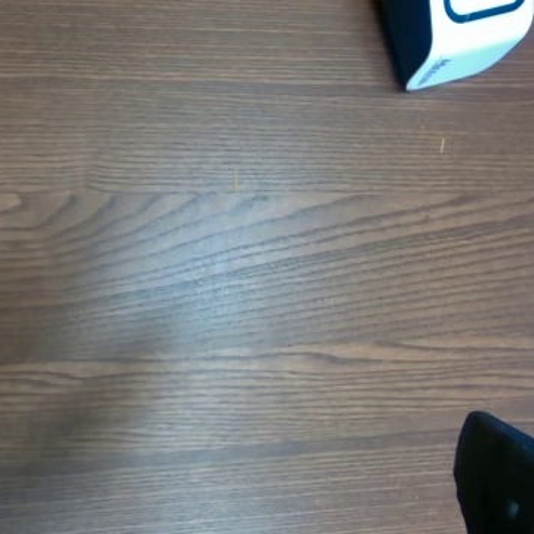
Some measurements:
Prompt: what in-plane offset gets the end effector aligned with the white barcode scanner at pixel x=451, y=36 in the wrist cam view
Response: 7.3 inches to the right, 2.8 inches up

